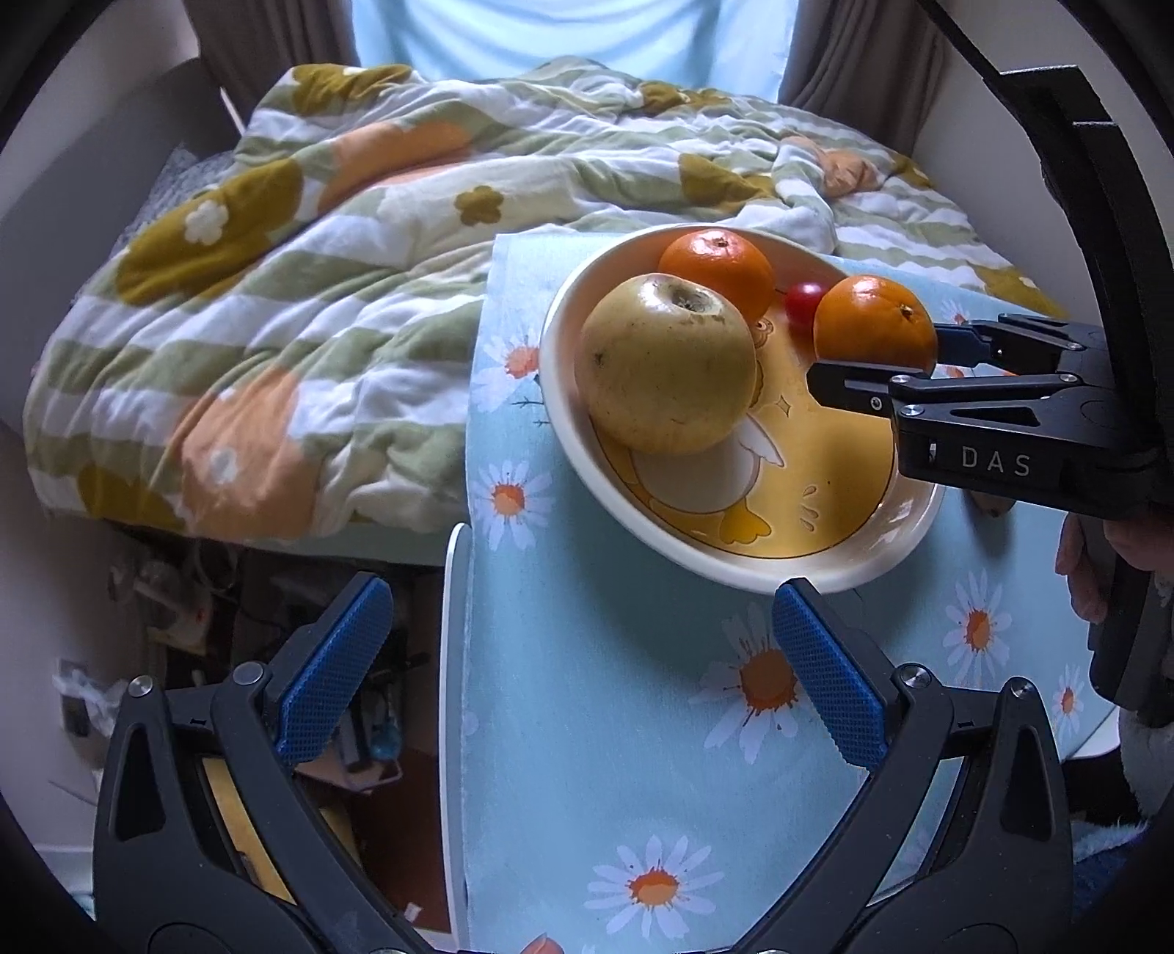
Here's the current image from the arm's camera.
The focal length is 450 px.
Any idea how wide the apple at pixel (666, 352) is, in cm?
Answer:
6.8 cm
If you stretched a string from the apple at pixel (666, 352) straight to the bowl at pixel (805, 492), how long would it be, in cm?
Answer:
9.6 cm
